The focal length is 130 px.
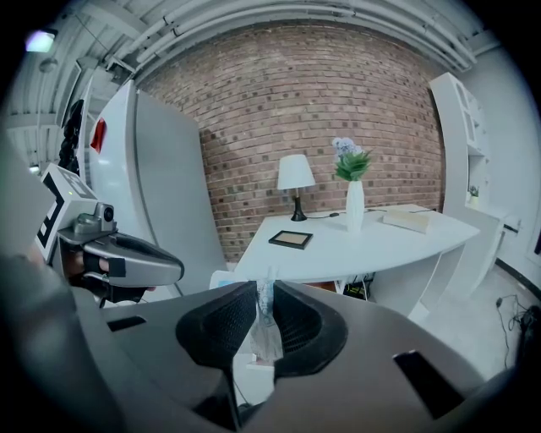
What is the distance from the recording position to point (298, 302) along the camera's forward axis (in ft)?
0.23

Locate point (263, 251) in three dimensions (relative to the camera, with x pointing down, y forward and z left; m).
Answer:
(0.125, 0.456, 0.024)

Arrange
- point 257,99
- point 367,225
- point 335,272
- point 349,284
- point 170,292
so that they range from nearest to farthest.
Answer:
point 335,272
point 170,292
point 367,225
point 257,99
point 349,284

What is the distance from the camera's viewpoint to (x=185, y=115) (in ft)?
1.80

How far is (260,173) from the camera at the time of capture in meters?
0.82

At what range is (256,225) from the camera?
92.5 centimetres

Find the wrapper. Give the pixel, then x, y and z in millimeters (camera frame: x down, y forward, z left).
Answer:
[264,315], at (92, 104, 5)

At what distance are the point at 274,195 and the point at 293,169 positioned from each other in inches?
10.92

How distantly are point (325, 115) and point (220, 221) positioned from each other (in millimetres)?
1060

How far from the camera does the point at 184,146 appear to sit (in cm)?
57.9

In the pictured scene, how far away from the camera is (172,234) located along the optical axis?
0.49 metres

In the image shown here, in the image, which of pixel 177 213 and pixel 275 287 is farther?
pixel 177 213

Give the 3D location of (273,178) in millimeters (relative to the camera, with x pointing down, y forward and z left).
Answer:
(-252, 817, -24)

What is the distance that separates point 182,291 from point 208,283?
22.9cm

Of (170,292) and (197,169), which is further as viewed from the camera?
(197,169)

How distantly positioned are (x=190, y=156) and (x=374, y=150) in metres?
1.19

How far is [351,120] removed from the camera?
2.112 feet

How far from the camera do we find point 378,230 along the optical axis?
1.482 feet
